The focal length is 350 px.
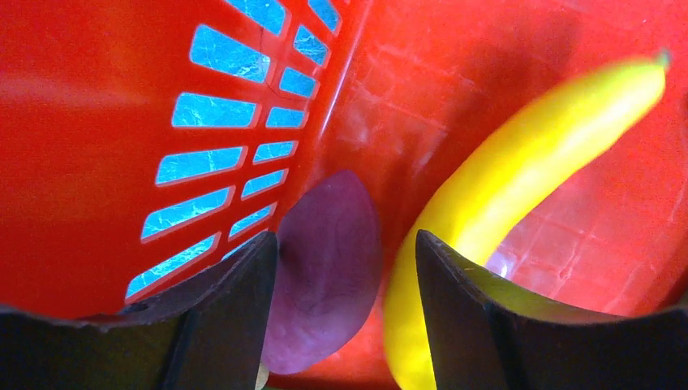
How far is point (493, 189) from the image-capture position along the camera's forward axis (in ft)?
0.468

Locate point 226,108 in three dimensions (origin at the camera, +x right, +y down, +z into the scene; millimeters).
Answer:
(-36, -25, 101)

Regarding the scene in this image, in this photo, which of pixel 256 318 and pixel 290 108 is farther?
pixel 290 108

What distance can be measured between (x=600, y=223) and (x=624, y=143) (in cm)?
4.0

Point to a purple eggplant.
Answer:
(324,261)

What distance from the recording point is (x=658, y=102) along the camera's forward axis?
0.523 ft

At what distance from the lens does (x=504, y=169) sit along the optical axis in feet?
0.466

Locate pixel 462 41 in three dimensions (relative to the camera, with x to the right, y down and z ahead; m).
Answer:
(0.053, -0.072, 0.163)

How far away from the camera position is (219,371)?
83mm

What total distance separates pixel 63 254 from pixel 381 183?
136mm

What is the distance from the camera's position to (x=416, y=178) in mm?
179

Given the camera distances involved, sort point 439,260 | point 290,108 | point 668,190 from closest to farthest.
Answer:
point 439,260, point 290,108, point 668,190

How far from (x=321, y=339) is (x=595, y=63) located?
0.176m

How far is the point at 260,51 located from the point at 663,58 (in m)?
0.175

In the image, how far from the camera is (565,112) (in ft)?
0.443

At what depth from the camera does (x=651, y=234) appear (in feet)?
0.559

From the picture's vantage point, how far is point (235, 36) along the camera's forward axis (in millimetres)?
91

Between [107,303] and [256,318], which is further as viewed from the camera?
[256,318]

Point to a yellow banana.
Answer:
(519, 154)
